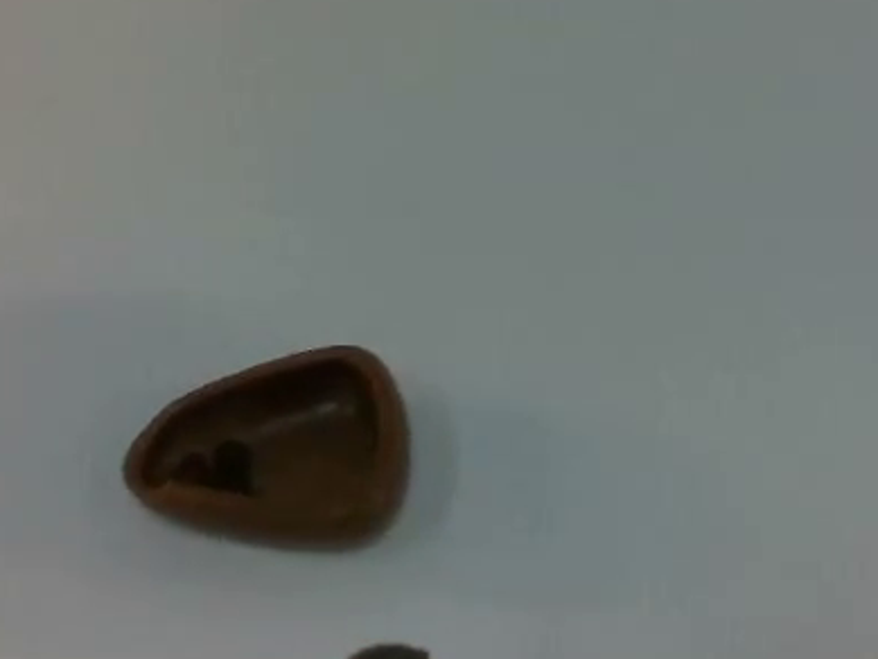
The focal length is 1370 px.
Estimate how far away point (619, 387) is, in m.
0.49
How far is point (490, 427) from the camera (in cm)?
48.3
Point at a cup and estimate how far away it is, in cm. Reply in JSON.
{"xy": [271, 445], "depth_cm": 47.4}
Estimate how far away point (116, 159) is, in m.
0.59
